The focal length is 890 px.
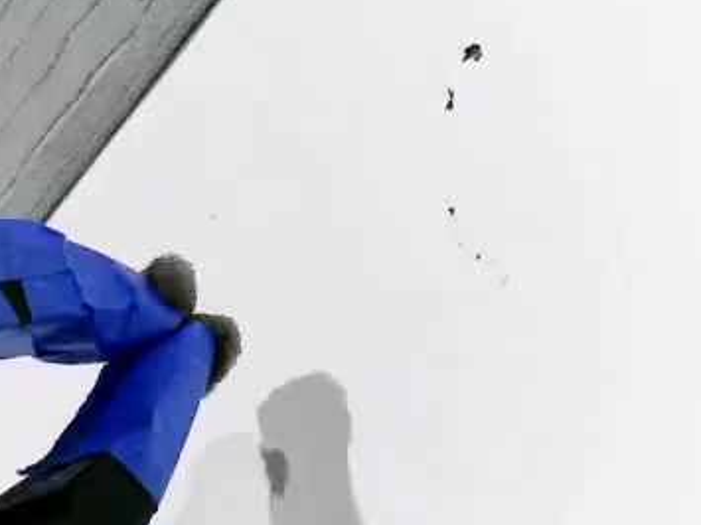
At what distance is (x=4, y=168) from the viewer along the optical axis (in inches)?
10.32

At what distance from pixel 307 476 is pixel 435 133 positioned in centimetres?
6.4

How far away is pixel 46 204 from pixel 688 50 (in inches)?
6.65

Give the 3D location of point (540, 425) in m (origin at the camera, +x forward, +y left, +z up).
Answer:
(0.132, -0.027, -0.023)

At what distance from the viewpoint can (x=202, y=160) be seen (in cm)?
20.2

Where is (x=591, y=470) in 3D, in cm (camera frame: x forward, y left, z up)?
(12.5, -3.2, -2.8)

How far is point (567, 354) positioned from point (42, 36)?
0.680 feet

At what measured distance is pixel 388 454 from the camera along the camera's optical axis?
0.15m

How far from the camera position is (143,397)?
11.6 cm

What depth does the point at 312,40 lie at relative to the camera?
0.621ft

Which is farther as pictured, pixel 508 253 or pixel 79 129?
pixel 79 129

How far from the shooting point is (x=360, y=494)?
0.15 m

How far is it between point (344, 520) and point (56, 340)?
0.06m

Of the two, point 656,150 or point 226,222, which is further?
point 226,222

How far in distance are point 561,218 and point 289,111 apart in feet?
0.23

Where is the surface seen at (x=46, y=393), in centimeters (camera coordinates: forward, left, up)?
(21.3, 7.4, -3.2)

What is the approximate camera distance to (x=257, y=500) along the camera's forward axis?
0.16 meters

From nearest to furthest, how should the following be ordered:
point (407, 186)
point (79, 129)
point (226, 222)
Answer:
1. point (407, 186)
2. point (226, 222)
3. point (79, 129)

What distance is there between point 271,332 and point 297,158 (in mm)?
36

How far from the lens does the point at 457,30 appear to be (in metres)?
0.16

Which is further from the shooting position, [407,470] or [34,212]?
[34,212]

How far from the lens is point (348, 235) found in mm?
166

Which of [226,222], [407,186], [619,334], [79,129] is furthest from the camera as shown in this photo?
[79,129]
